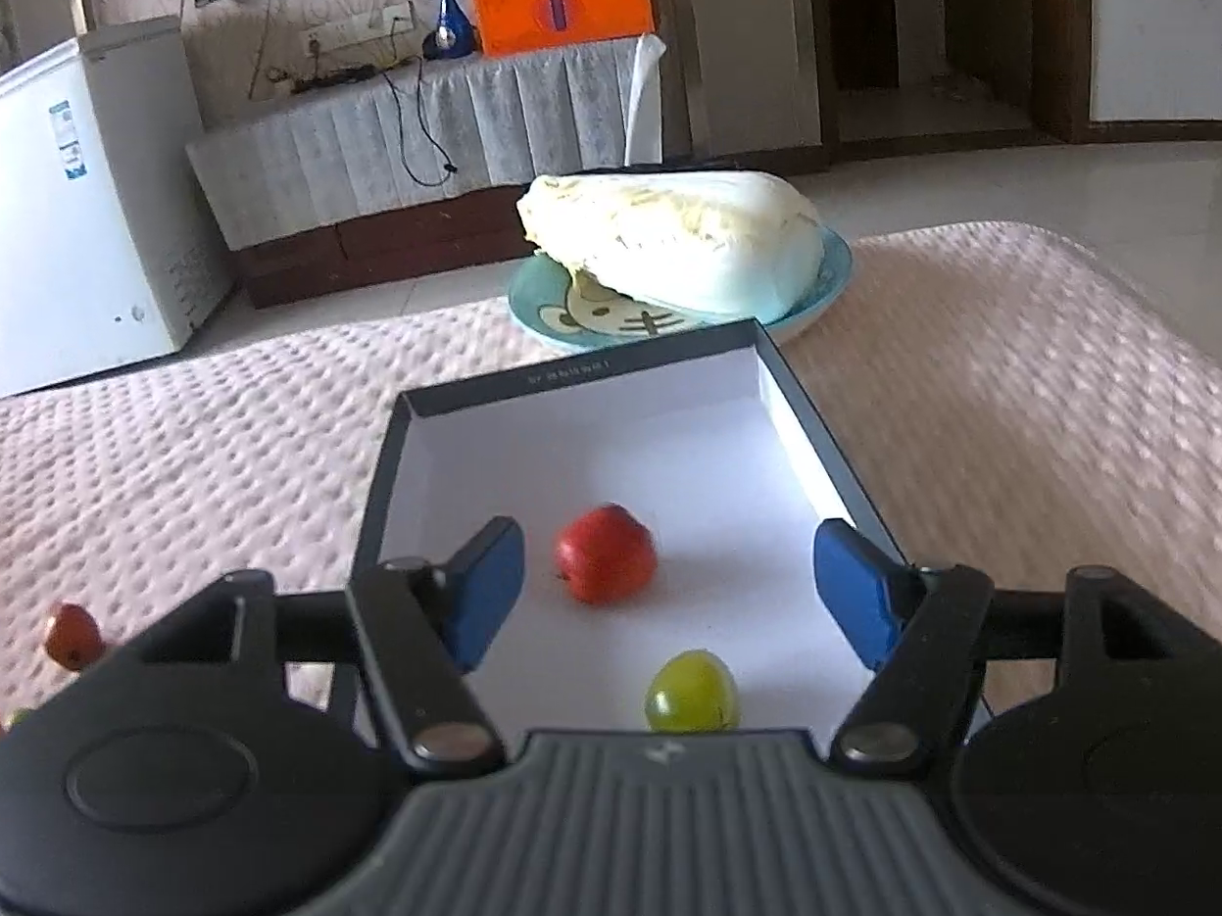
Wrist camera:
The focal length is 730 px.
Operator: If a printer prints this photo starting from its top edge, which of the red fruit at <607, 554> or the small green fruit at <693, 694> gets printed first?
Robot: the red fruit
Operator: Moving at the same steady speed straight from the camera, which could the gripper reach last, the cabbage at <678, 243> or the small green fruit at <693, 694>?
Robot: the cabbage
Operator: Suppose the image is rotated 180 degrees. Which of the cabbage at <678, 243> or the red fruit at <607, 554> would end up nearer the bottom edge?
Robot: the cabbage
Operator: If the camera were focused on the small green fruit at <693, 694>, would switching to the cabbage at <678, 243> mean focusing nearer?
Robot: no
